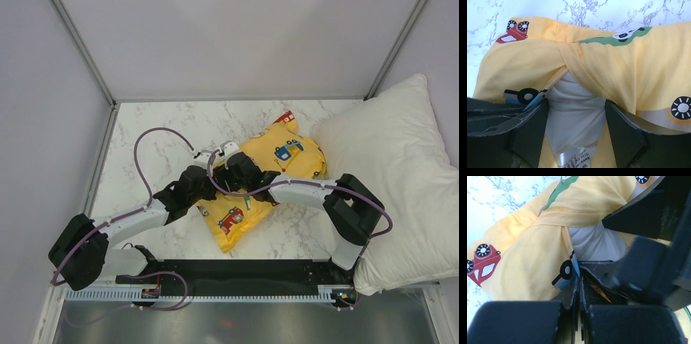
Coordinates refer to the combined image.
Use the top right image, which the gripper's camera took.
(1) Point (530, 36) is less than 300 millimetres from camera, true?
A: No B: Yes
Solution: B: Yes
(2) Give the depth of the cream pillow seen at (572, 133) relative to the camera.
A: 95 millimetres B: 217 millimetres C: 143 millimetres
Solution: C: 143 millimetres
(3) Say the depth of point (586, 5).
A: 118 millimetres B: 225 millimetres
Solution: B: 225 millimetres
(4) Tell me the distance from the camera to point (601, 69).
A: 82 millimetres B: 53 millimetres C: 126 millimetres D: 35 millimetres
Solution: C: 126 millimetres
(5) Is point (592, 108) farther from the camera than point (494, 34)?
A: No B: Yes
Solution: A: No
(6) Report the depth value at point (551, 25).
A: 625 millimetres B: 266 millimetres C: 408 millimetres D: 174 millimetres
Solution: D: 174 millimetres
